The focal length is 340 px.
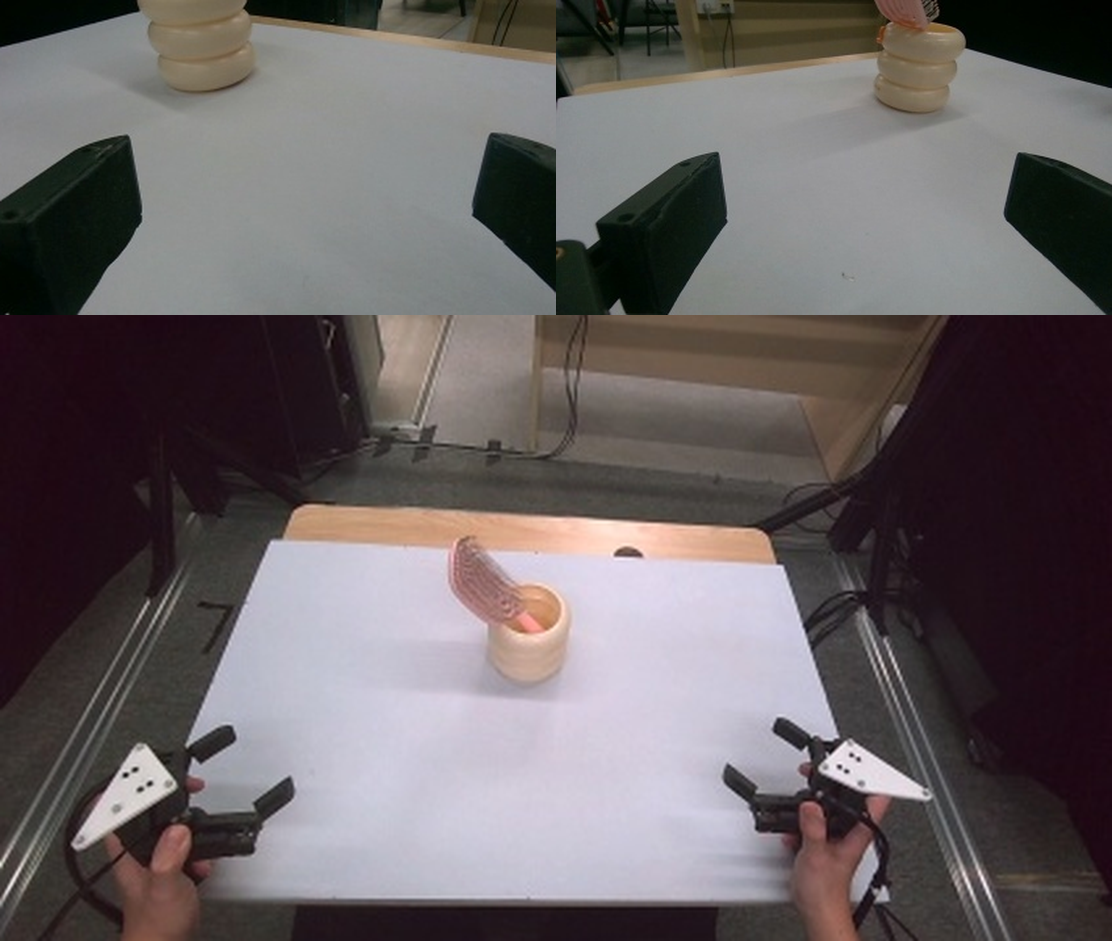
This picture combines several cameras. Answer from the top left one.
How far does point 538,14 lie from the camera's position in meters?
1.193

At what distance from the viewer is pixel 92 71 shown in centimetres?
41.9

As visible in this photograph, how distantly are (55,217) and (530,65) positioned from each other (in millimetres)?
409

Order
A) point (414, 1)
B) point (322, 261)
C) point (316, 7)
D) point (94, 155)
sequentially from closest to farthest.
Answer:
point (94, 155) < point (322, 261) < point (316, 7) < point (414, 1)

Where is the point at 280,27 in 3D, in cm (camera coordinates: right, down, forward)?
(0.4, -19.9, 51.5)

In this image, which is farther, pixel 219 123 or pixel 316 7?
pixel 316 7

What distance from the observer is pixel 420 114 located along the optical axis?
271 millimetres

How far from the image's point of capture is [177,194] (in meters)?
0.217

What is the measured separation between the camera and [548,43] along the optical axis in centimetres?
121.0

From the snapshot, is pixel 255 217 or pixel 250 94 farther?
pixel 250 94

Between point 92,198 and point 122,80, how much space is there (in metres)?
0.357

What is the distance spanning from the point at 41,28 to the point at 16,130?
0.586 metres

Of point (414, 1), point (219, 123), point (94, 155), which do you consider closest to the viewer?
point (94, 155)

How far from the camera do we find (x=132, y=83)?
375 millimetres

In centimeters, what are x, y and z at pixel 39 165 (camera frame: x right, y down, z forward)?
(-17.8, 0.6, 25.4)

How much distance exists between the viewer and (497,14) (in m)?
1.278

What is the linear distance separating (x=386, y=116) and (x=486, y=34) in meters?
1.377

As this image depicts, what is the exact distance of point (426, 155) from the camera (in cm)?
22.6

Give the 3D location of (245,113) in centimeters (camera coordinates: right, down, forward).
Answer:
(-2.8, -3.9, 29.8)

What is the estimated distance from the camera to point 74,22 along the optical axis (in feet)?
2.599

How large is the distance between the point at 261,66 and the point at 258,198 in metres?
0.224

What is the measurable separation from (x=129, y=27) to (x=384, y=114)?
1.678ft

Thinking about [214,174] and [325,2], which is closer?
[214,174]
